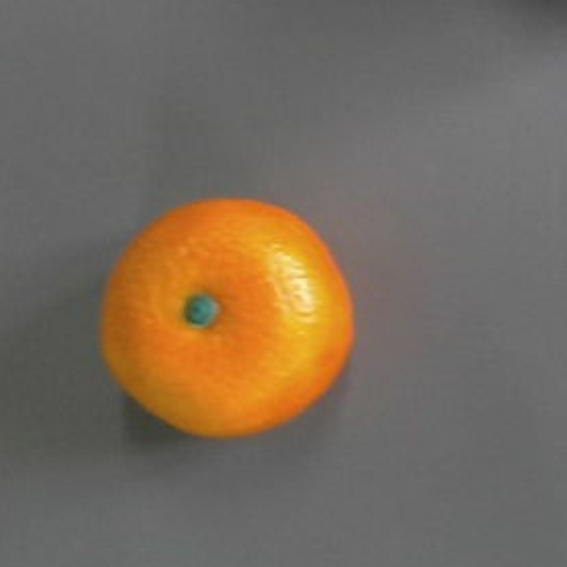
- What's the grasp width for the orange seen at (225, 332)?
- The breadth of the orange seen at (225, 332) is about 2.7 in.
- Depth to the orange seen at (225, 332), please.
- The camera sees the orange seen at (225, 332) at a depth of 10.3 in.
